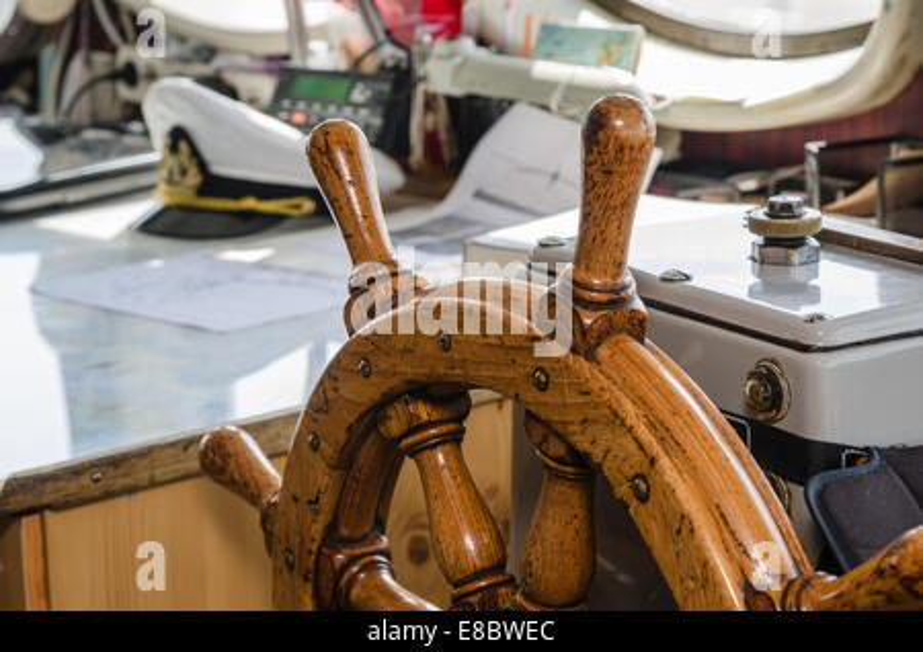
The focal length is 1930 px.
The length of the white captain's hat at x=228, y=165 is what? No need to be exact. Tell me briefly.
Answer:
Probably 0.3 m.
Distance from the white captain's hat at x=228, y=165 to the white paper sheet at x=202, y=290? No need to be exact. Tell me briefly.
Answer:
0.3 m
